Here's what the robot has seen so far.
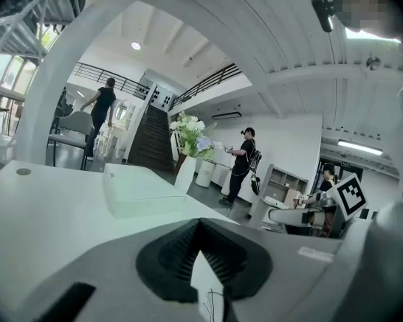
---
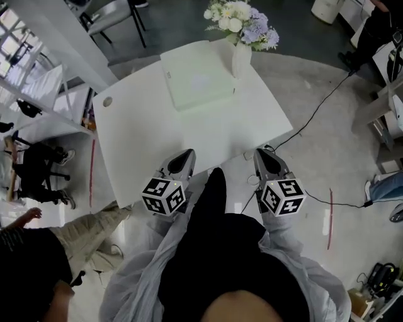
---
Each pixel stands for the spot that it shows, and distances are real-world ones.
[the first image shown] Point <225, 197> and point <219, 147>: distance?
The segment joining point <225, 197> and point <219, 147> has a length of 228 cm.
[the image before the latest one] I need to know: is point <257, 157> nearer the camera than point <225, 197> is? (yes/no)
Yes.
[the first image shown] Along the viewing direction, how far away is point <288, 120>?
Relative to the camera, point <288, 120> sits at a depth of 242 cm.
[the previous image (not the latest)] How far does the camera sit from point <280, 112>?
Seen from the camera, point <280, 112> lies at a depth of 246 cm.
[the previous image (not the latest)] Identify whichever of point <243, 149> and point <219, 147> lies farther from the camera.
Depth comparison of point <243, 149> and point <219, 147>: the farther is point <243, 149>.
